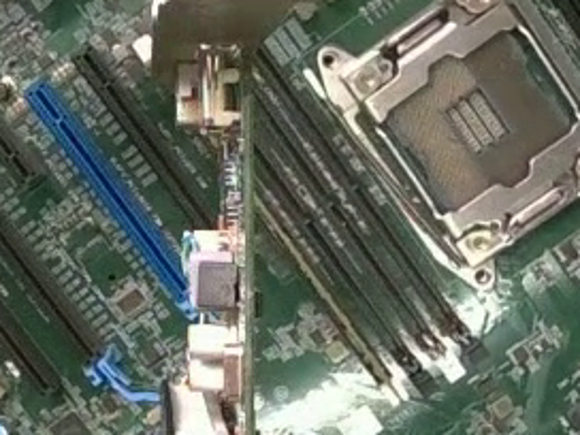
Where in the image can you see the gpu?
[212,348]

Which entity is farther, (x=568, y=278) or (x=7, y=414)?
(x=568, y=278)

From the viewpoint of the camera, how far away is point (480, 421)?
317mm

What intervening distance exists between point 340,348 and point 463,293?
1.88 inches

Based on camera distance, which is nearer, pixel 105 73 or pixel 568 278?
pixel 105 73

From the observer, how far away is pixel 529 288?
1.030 ft

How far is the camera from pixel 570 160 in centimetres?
30.7

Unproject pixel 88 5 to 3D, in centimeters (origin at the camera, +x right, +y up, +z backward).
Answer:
(-6.9, 7.3, -28.4)

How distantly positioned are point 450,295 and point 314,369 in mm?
55

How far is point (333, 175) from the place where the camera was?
30.0 centimetres

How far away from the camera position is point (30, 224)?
28.9 cm

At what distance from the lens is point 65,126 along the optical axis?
0.917ft

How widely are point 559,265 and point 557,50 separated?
7.5cm

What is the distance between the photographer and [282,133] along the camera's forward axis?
0.29 meters

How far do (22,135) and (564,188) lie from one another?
0.19 metres

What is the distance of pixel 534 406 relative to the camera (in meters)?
0.32

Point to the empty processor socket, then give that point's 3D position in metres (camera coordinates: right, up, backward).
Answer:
(480, 124), at (0.065, 0.032, -0.304)

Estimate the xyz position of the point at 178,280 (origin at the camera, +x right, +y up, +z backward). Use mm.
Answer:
(-40, -22, -293)
